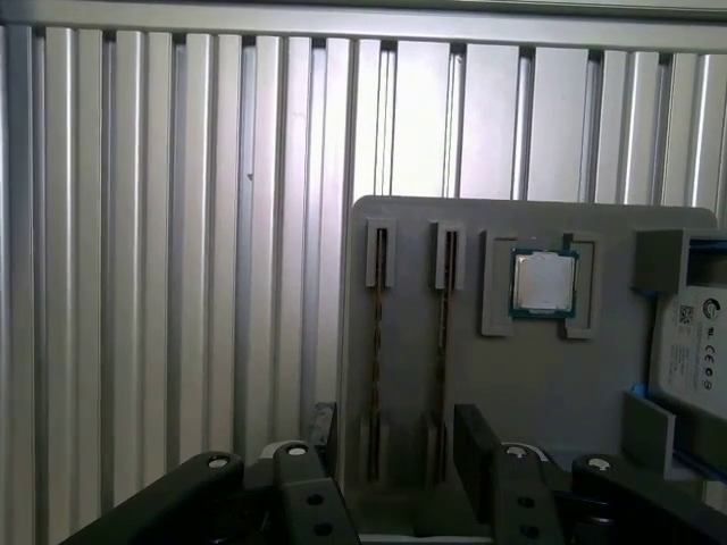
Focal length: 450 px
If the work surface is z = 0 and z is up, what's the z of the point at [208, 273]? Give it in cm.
0.0 cm.

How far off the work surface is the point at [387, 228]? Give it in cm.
2.1 cm.

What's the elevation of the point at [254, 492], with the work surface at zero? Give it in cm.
16.2 cm.

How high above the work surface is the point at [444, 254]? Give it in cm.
2.3 cm.

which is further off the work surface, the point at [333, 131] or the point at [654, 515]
The point at [654, 515].

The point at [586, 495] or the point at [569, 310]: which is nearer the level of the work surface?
The point at [569, 310].

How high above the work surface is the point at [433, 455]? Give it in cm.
2.1 cm.

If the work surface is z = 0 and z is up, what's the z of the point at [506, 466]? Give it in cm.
16.2 cm.

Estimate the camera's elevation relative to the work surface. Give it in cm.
25.9 cm.

